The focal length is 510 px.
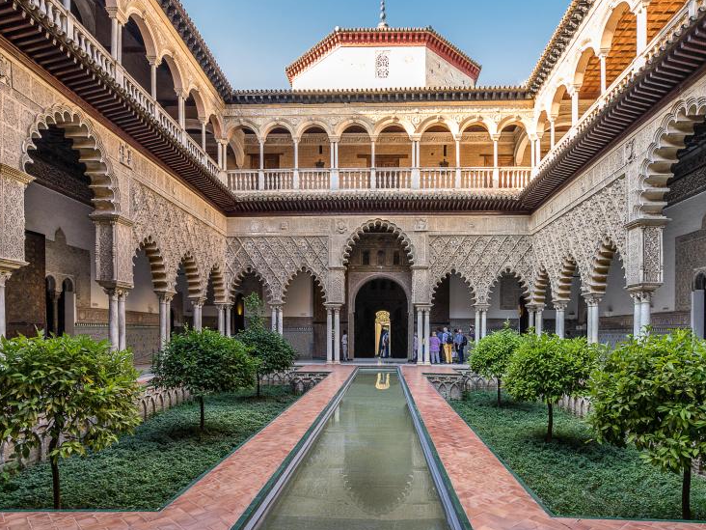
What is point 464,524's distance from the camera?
3709mm

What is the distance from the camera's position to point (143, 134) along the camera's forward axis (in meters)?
10.0

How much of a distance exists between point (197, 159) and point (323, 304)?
274 inches

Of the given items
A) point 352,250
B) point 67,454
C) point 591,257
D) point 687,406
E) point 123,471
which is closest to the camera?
point 687,406

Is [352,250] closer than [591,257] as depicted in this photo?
No

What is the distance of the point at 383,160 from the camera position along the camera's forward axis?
1841cm

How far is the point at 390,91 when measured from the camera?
15332mm

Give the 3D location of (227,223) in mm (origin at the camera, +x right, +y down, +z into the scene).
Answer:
(-3894, -1287, 16274)

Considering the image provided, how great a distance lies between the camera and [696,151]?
33.3 ft

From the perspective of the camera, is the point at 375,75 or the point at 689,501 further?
the point at 375,75

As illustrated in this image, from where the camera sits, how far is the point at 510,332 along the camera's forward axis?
949 cm

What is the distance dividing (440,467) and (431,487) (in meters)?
0.28

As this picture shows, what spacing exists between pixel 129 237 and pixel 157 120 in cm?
236

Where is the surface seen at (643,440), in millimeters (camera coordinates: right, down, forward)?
(2289, 1382, 3841)

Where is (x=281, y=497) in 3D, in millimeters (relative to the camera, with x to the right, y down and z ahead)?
(-650, 2131, 4701)

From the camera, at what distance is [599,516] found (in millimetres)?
3951

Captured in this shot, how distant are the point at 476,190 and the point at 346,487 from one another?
11.6 meters

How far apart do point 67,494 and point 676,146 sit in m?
9.23

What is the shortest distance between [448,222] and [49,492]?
1258cm

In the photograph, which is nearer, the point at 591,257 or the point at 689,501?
the point at 689,501

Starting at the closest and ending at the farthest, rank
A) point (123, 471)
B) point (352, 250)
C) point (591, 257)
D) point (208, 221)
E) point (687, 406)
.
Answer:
point (687, 406)
point (123, 471)
point (591, 257)
point (208, 221)
point (352, 250)

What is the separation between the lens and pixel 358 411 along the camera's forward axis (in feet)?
29.4

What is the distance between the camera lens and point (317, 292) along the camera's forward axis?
60.6 feet
